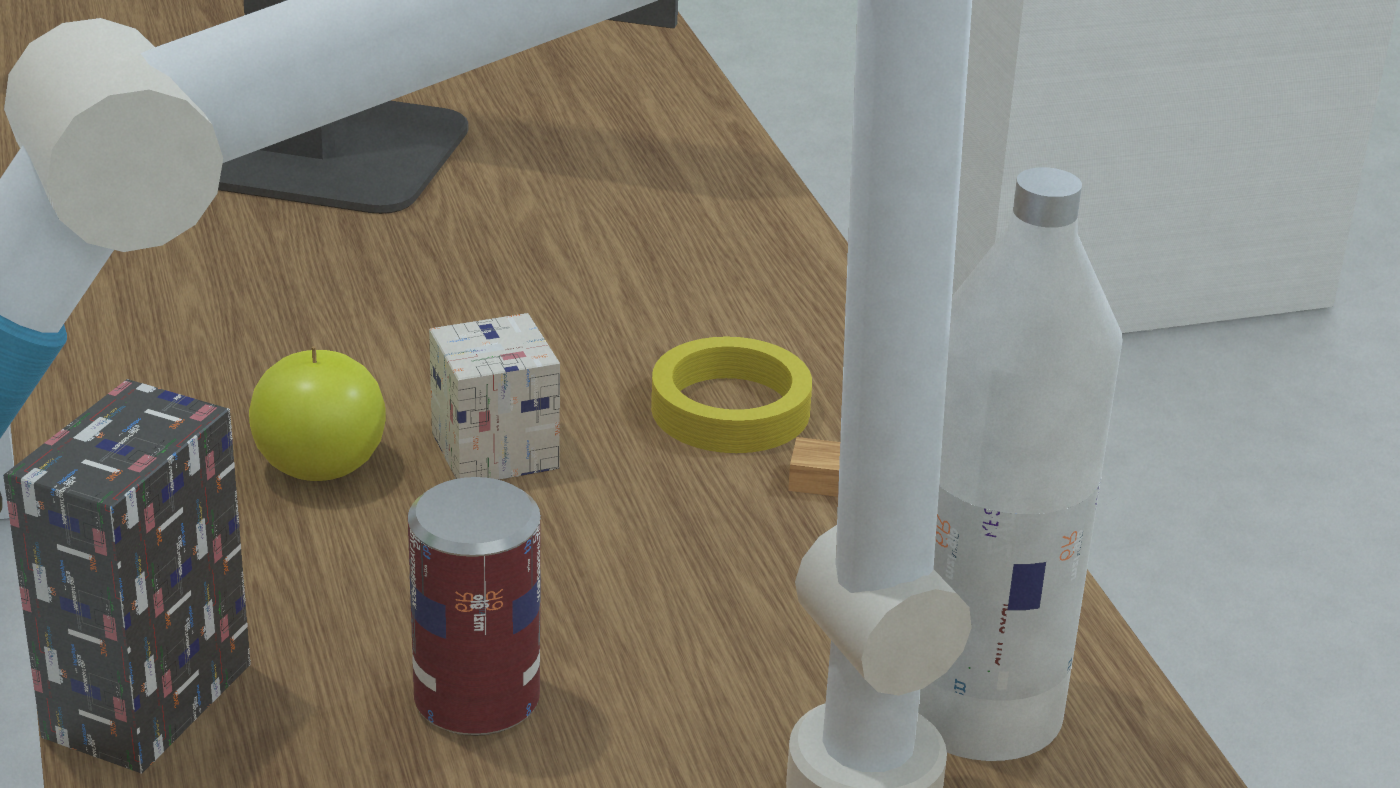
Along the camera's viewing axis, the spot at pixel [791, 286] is 1.62 m out.
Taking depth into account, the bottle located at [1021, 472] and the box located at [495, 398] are 0.38 m apart.
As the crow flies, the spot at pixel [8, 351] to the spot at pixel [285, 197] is 0.90 m.
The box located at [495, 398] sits 1.37 m from the camera.
